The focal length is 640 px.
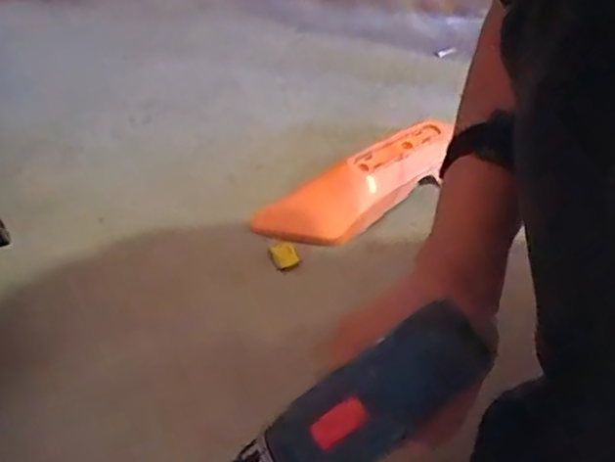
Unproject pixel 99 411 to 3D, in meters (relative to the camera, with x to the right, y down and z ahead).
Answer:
(-0.189, 0.164, 0.584)

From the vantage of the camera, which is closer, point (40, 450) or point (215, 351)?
point (40, 450)

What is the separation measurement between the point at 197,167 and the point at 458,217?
0.948m

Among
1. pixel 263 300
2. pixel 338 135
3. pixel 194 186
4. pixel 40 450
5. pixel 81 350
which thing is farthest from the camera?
pixel 338 135

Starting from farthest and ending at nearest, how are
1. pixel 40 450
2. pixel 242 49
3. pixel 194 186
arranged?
pixel 194 186 → pixel 242 49 → pixel 40 450

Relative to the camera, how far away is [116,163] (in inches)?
43.66

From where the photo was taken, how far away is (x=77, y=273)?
66.3 centimetres

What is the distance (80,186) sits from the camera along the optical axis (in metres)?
1.057

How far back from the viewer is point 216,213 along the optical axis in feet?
4.579

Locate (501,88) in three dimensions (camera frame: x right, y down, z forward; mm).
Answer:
(127, -93, 420)

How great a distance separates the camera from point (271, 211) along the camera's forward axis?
2.616 ft

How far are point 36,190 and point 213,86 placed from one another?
1.216 feet

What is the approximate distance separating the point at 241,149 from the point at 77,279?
75.3 centimetres

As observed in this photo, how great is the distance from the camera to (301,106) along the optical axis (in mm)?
1366

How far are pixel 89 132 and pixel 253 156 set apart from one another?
37.6cm

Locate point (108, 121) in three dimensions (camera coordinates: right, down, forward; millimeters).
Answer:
(-361, -197, 1165)

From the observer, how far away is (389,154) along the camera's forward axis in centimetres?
80.9

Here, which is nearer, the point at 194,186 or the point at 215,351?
the point at 215,351

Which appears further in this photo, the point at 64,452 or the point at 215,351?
the point at 215,351

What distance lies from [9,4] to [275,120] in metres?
0.537

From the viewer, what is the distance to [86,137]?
1.124m

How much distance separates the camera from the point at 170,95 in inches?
46.93

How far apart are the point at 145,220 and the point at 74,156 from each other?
26.2cm
